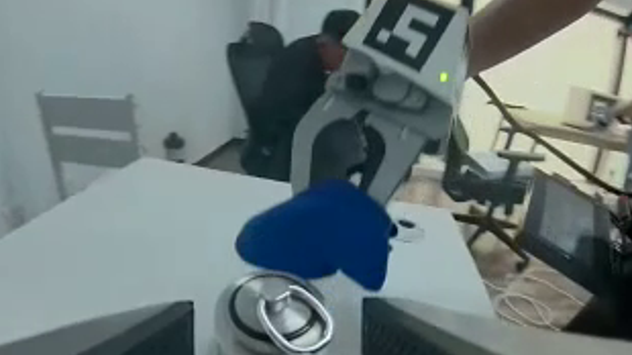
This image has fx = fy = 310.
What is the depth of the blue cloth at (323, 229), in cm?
19.7
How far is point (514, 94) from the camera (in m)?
2.151
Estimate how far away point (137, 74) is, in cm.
142.3
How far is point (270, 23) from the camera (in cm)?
225.8
